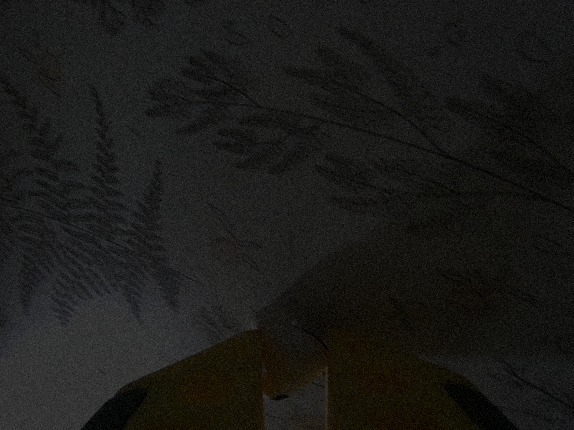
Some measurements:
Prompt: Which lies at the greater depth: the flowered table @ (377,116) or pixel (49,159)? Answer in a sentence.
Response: Comparing the flowered table @ (377,116) with pixel (49,159), the object at greater depth is pixel (49,159).

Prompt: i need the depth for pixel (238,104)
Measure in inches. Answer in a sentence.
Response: From where the picture was taken, pixel (238,104) is about 3.3 inches away.

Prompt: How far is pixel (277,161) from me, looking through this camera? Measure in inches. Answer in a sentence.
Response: The camera sees pixel (277,161) at a depth of 3.3 inches.

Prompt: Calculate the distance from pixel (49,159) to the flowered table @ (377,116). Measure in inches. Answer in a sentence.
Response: Measured point to point, pixel (49,159) and the flowered table @ (377,116) are 4.1 inches apart.

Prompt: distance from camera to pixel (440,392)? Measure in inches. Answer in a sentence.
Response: The depth at pixel (440,392) is 2.4 inches.

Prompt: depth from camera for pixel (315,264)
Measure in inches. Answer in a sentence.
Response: The depth at pixel (315,264) is 3.5 inches.

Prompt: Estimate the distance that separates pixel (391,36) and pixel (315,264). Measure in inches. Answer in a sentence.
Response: A straight line from pixel (391,36) to pixel (315,264) would be 2.1 inches long.

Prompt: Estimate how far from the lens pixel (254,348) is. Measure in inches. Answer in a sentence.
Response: The camera is separated from pixel (254,348) by 3.1 inches.

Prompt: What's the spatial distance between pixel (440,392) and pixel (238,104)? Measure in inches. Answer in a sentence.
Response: Measured point to point, pixel (440,392) and pixel (238,104) are 2.9 inches apart.

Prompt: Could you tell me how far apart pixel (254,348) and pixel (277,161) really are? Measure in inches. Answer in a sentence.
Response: The vector from pixel (254,348) to pixel (277,161) has a length of 1.7 inches.

